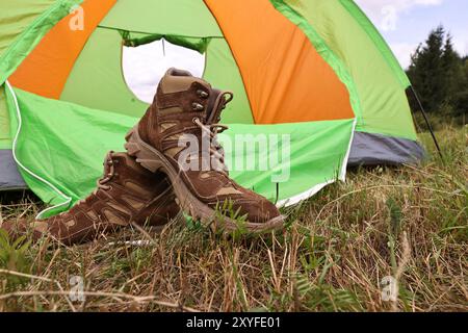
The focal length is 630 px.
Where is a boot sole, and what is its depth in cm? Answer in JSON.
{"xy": [185, 195], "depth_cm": 101.8}
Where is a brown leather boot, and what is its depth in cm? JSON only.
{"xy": [208, 177], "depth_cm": 101.1}
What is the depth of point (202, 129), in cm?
104.0
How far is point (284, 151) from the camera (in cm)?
145.9
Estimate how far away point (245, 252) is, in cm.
93.0
